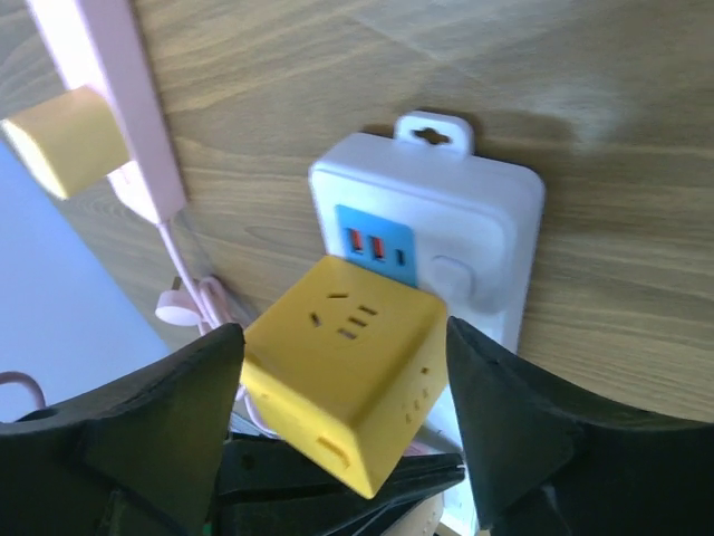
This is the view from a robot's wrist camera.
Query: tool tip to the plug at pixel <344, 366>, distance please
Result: 0.015 m.
